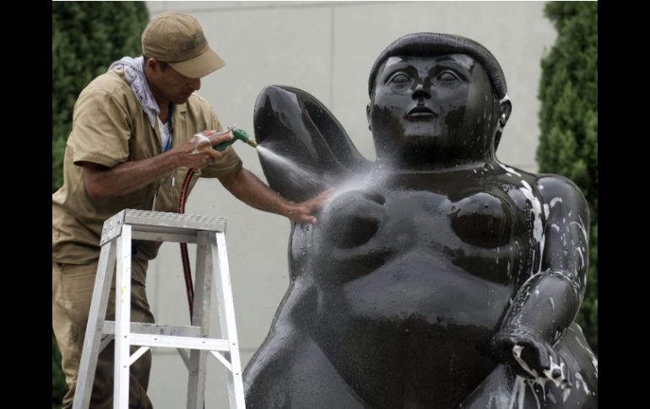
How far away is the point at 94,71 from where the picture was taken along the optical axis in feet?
40.2

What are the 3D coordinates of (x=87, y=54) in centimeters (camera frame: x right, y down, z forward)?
(-146, -93, 1223)

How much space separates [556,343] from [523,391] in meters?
0.24

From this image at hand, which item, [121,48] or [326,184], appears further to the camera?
[121,48]

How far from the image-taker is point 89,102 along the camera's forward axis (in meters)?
7.30

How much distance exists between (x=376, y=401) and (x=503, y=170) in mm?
1035

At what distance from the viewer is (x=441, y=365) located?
6896 mm

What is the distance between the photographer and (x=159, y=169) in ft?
23.3

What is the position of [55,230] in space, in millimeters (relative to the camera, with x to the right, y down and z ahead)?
(-1020, 99, 7510)

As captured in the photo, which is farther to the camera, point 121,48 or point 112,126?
point 121,48

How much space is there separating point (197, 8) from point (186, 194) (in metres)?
4.61

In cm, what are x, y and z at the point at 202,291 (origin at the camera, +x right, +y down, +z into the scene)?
(-45, 32, 722)

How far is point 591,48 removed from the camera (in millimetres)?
11722

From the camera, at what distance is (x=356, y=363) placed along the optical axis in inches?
279

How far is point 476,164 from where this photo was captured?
7326mm

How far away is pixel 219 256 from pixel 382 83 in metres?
0.98

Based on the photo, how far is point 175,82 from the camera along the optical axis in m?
7.50

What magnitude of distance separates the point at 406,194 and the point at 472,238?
346 millimetres

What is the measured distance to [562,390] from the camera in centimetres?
685

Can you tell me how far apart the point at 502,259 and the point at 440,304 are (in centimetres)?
29

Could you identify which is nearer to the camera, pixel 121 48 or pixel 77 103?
pixel 77 103
